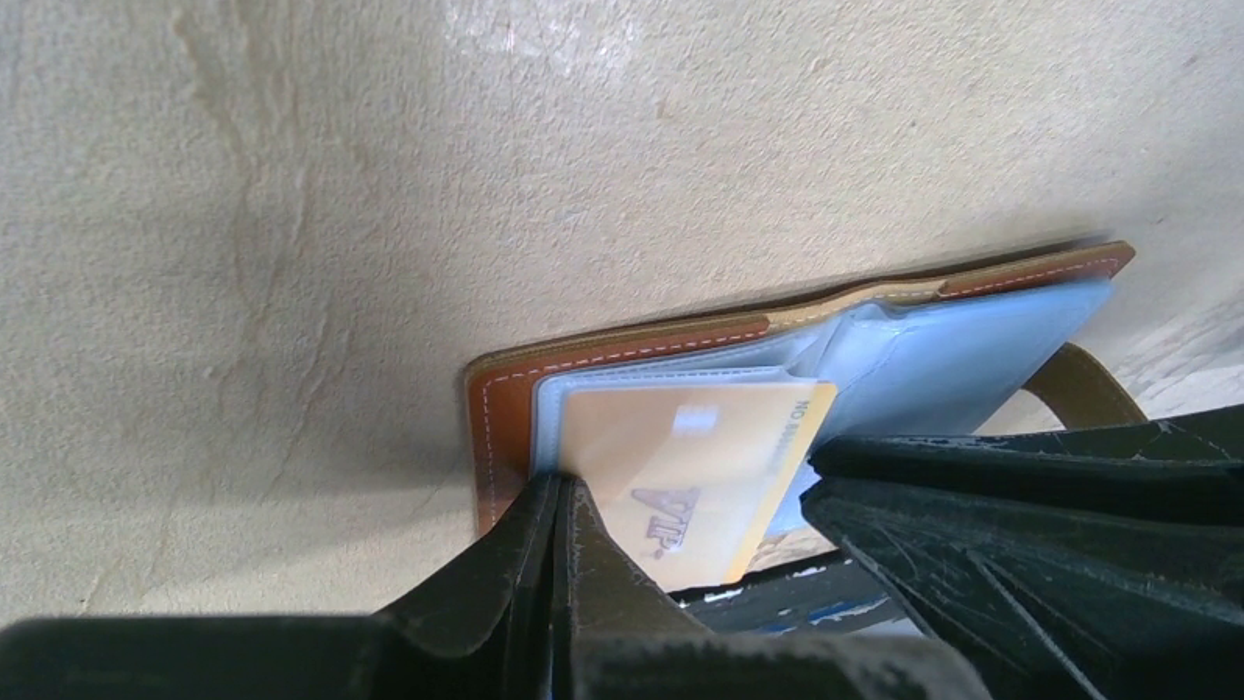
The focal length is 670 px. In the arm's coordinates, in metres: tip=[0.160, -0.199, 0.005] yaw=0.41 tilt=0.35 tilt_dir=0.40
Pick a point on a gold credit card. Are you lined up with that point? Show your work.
Gold credit card: at (686, 454)
Where the gripper would land: (550, 470)
Error right in the image ≈ 0.029 m
Error up in the image ≈ 0.002 m
Image right, in the arm's axes = (cos(yaw), sin(yaw)) = (cos(0.41), sin(0.41)) = (0.917, 0.399)
Image up, in the arm's axes = (-sin(yaw), cos(yaw)) = (-0.399, 0.917)
Move = error right * image right + error up * image up = 0.029 * (0.917, 0.399) + 0.002 * (-0.399, 0.917) = (0.026, 0.013) m
Goal = tip + move = (0.160, -0.199) + (0.026, 0.013) = (0.186, -0.186) m
Distance to move = sqrt(0.026^2 + 0.013^2) = 0.029 m
Lined up (within 0.02 m)? 0.029 >= 0.02, so no
